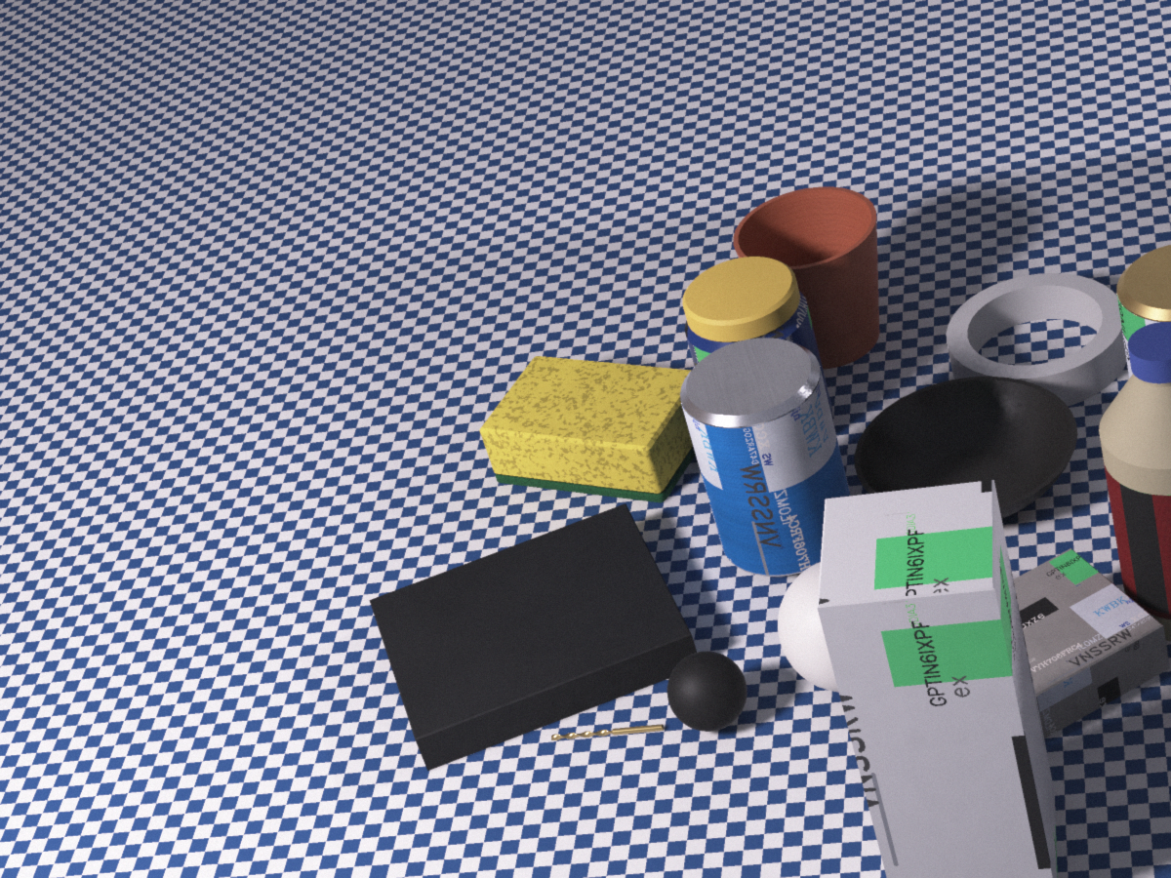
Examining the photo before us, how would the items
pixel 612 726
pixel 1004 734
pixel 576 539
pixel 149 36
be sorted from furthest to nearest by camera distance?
pixel 149 36
pixel 576 539
pixel 612 726
pixel 1004 734

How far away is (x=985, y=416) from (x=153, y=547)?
0.500 metres

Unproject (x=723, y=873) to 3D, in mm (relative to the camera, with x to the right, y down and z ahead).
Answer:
(65, 204, 1152)

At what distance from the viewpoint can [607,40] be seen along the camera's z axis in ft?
6.052

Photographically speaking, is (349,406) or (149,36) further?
(149,36)

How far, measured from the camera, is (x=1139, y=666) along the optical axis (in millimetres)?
1174

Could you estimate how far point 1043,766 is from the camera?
3.604 feet

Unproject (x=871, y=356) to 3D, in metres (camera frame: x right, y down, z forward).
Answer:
(0.168, -0.049, 1.446)

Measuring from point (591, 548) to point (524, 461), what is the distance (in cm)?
10.4

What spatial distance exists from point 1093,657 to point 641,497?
316mm

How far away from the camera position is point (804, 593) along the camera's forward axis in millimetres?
1198

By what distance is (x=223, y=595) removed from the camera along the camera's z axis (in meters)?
1.419

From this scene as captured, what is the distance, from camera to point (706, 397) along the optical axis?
1265 mm

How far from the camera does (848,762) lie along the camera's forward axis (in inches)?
46.81

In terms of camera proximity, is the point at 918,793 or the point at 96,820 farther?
the point at 96,820

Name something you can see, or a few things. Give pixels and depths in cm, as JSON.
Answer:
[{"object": "box", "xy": [530, 635], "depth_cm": 128.6}, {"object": "sponge", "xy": [591, 429], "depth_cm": 138.7}]

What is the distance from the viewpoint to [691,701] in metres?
1.206

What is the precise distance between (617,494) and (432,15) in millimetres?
682
